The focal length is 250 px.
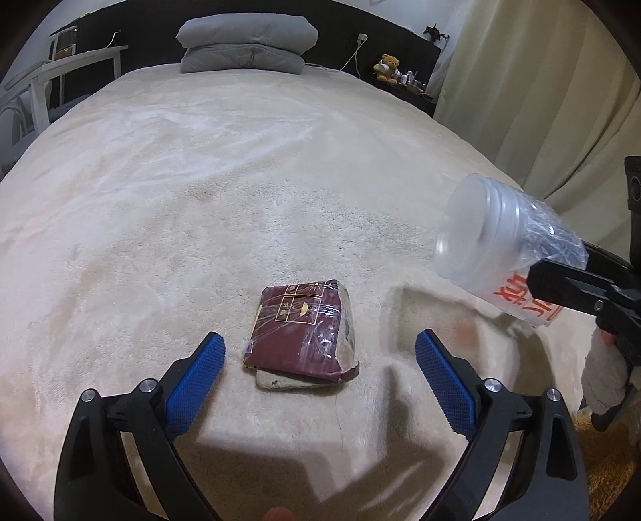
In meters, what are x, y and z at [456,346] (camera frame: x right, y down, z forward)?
(0.096, 0.056, 0.153)

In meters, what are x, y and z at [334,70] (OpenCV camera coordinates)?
(0.081, -1.287, 1.241)

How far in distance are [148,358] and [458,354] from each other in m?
0.20

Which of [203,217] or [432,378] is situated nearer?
[432,378]

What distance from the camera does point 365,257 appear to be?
0.613ft

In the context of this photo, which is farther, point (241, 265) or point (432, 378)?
point (241, 265)

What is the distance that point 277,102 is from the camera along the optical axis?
0.43 m

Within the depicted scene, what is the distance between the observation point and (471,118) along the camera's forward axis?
4.109 feet

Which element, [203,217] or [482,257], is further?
[203,217]

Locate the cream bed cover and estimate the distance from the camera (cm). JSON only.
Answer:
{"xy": [240, 180], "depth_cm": 20.6}

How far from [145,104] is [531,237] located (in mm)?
651

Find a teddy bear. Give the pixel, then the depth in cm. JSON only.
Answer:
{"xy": [386, 65], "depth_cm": 134.8}

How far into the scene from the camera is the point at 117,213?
14.9cm

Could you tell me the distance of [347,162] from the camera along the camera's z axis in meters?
0.28

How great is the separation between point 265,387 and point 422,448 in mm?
94

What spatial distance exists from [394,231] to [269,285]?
125 mm

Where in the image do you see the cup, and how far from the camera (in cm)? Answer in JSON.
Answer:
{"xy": [504, 248], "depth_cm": 8.3}

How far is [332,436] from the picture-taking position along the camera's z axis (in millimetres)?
102

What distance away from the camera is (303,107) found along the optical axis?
424 mm

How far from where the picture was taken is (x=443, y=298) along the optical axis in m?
0.18
